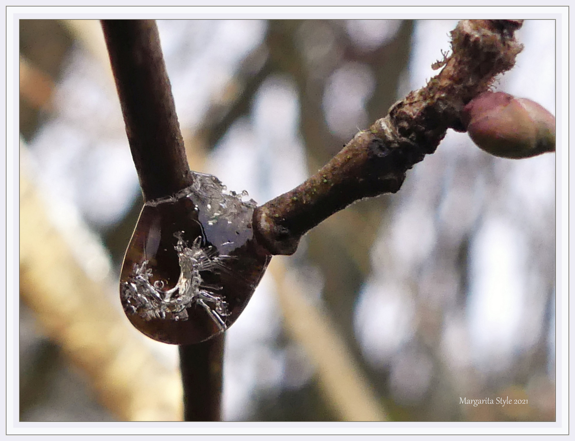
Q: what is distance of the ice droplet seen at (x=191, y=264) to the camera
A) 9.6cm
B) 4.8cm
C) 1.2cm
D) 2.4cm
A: B
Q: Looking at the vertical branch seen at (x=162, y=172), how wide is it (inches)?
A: 0.1in
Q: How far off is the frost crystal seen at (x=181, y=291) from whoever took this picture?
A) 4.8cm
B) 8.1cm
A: A
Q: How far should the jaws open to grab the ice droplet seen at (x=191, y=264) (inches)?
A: 0.3in
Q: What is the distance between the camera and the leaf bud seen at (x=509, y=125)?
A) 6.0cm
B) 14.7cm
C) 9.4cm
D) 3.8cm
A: D
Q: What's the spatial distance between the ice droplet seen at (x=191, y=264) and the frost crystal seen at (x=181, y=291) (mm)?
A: 2mm
